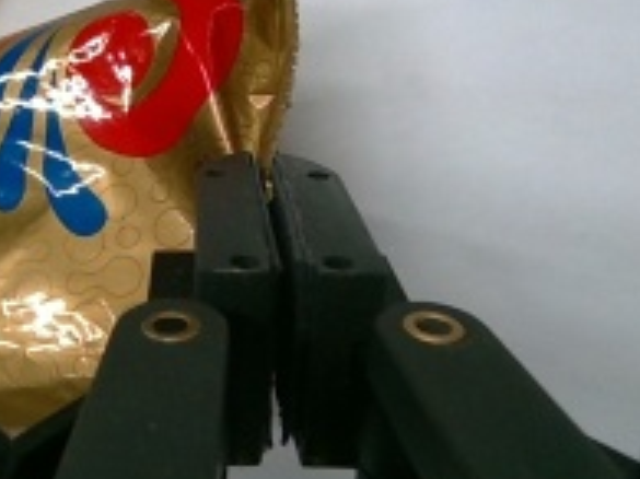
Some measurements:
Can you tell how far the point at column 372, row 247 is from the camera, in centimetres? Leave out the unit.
8
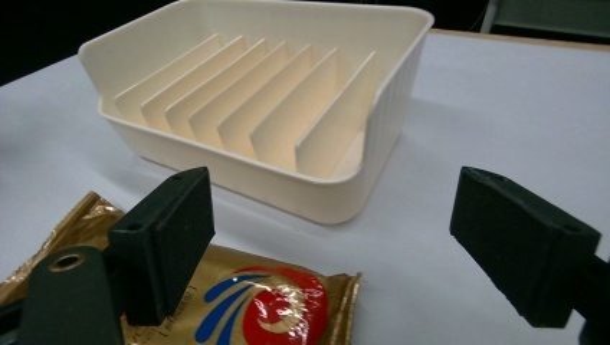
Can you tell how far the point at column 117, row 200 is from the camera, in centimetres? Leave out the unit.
24
